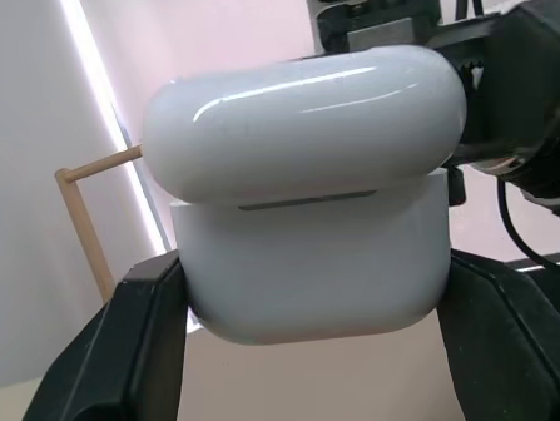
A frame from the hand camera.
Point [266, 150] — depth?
Roughly 0.072 metres.
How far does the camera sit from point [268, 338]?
Roughly 0.089 metres.
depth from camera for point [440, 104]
Roughly 0.071 metres.
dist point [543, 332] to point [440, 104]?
Roughly 0.034 metres.
